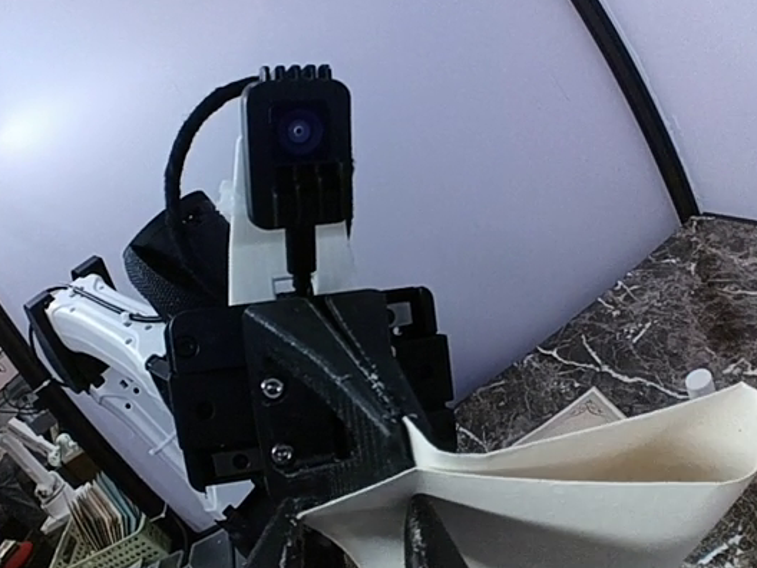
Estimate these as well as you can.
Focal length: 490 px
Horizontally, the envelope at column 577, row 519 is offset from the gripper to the right.
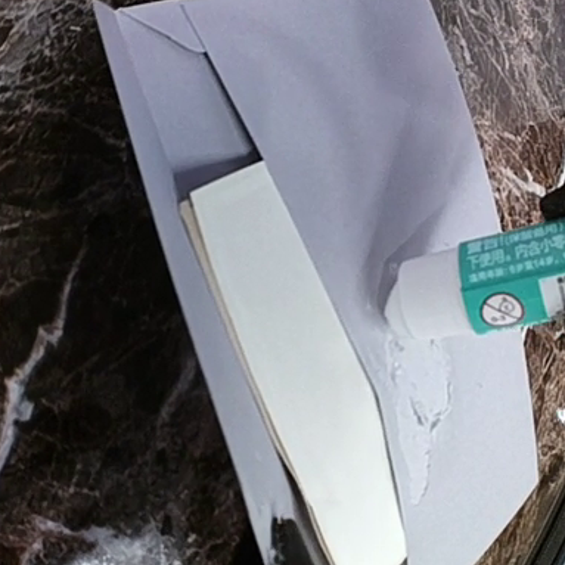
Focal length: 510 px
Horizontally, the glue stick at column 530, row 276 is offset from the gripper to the right.
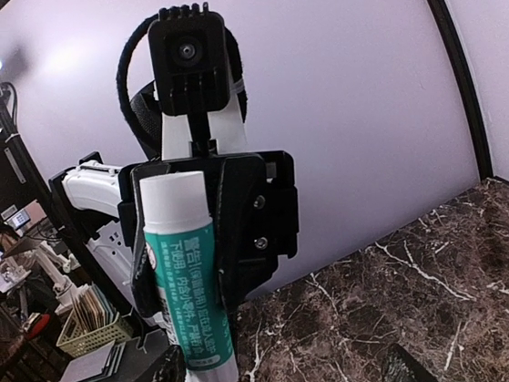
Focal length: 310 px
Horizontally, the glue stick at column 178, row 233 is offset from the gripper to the left.
